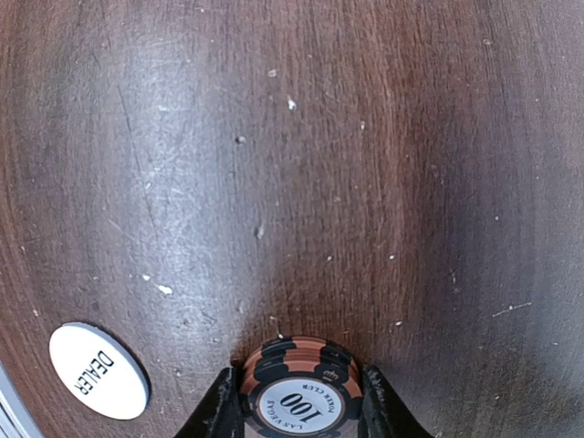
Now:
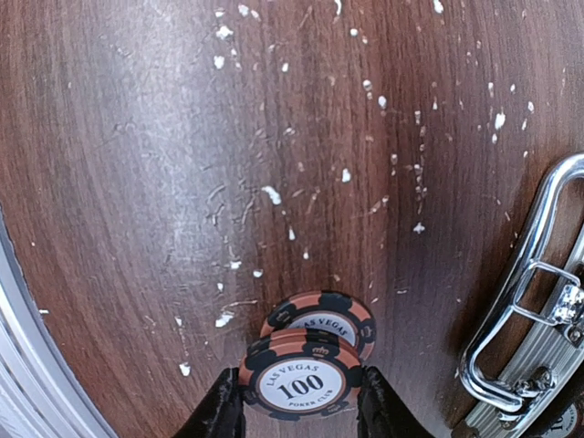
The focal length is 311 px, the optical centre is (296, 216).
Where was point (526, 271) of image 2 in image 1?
out of view
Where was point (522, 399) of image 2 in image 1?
out of view
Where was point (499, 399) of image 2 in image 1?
out of view
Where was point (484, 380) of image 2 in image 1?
out of view
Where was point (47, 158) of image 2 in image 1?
out of view
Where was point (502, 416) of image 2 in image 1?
out of view
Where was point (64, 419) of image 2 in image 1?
out of view
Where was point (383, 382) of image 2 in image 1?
on the gripper
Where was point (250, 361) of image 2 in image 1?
on the gripper
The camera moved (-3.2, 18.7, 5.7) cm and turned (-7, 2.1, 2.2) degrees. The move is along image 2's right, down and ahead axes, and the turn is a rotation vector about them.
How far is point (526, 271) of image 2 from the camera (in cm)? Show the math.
Same point in image 1: out of view, so can't triangulate
Depth by eye ≈ 8.4 cm
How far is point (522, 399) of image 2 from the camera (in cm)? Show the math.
Same point in image 1: out of view, so can't triangulate
Depth by eye ≈ 8.7 cm
